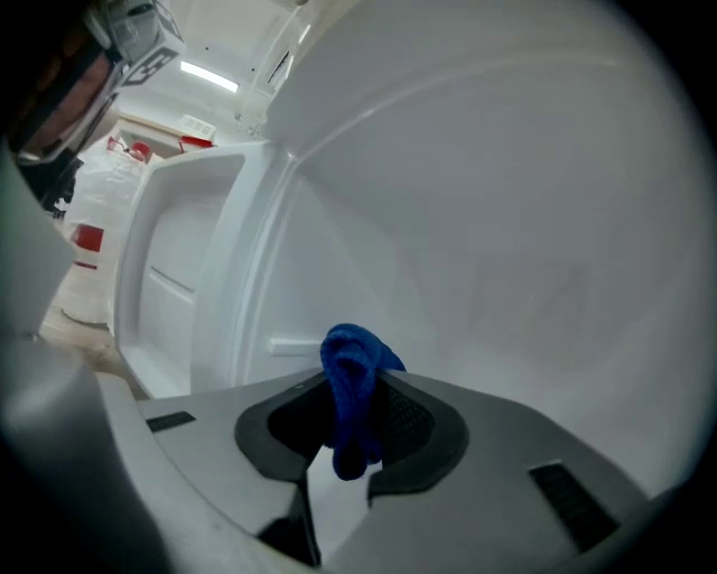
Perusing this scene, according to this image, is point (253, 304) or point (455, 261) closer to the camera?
point (253, 304)

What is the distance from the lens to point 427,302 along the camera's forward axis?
0.179 metres

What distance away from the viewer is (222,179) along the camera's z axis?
14.3cm

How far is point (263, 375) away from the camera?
4.49 inches

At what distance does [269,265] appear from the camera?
0.390ft

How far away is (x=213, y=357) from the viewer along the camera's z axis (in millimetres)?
105

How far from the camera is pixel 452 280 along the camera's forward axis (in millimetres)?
165

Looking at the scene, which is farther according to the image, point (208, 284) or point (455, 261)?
point (455, 261)

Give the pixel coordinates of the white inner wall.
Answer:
(503,223)

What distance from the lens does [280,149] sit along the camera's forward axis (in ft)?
0.390

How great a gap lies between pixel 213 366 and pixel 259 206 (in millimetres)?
135

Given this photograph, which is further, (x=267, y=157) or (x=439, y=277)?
(x=439, y=277)

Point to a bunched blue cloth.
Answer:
(351, 376)

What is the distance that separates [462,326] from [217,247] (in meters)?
0.231

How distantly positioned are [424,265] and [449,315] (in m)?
0.064

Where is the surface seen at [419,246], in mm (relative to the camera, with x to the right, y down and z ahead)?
(71, -45, 192)

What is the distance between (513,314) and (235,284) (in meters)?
0.235

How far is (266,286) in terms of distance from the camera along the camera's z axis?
118 mm

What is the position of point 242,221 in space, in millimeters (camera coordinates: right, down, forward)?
(-91, -49, 112)
